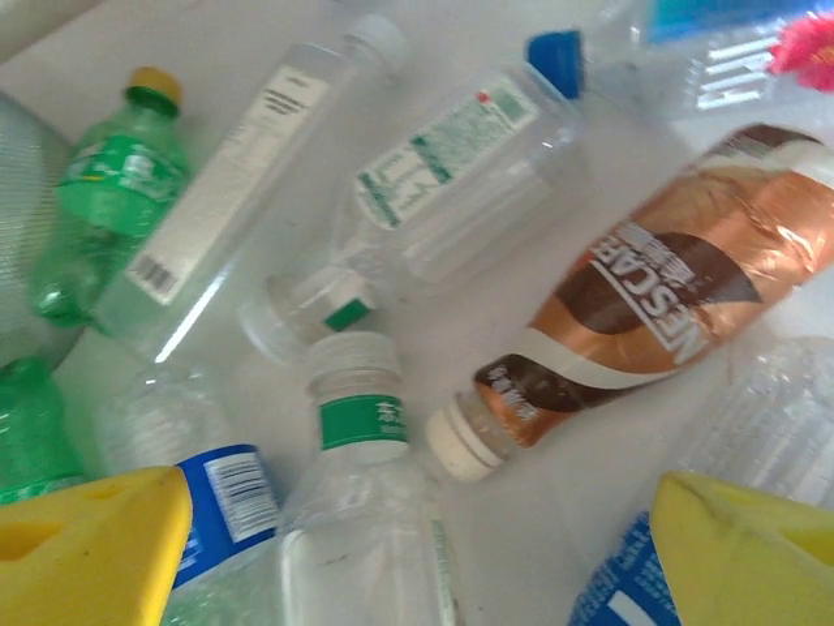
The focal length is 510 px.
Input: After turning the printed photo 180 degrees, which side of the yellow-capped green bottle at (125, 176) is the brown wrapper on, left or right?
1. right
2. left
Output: 2.
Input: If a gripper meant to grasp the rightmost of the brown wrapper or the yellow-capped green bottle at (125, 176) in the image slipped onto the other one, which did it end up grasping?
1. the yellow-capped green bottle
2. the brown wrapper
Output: 1.
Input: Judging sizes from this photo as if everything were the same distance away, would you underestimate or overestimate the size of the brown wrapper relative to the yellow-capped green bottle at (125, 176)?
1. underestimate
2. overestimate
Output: 2.
